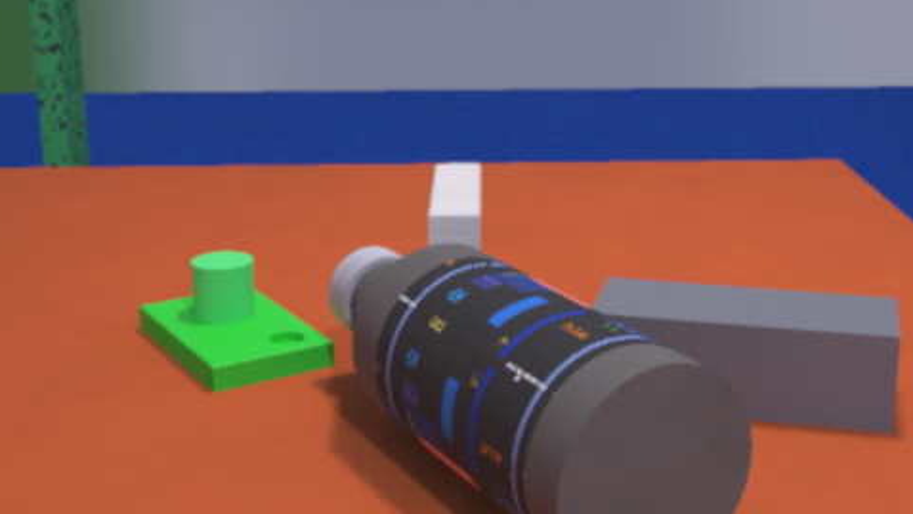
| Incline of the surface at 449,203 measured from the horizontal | 0° |
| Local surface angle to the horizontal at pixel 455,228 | 90° |
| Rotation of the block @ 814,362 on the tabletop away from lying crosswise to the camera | 15° |
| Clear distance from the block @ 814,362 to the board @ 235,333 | 9.1 centimetres |
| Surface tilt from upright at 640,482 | 0° |
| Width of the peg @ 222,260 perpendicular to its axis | 2.2 centimetres |
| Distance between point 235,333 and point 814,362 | 19.8 centimetres |
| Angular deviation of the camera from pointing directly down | 73° |
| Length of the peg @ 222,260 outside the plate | 2.0 centimetres |
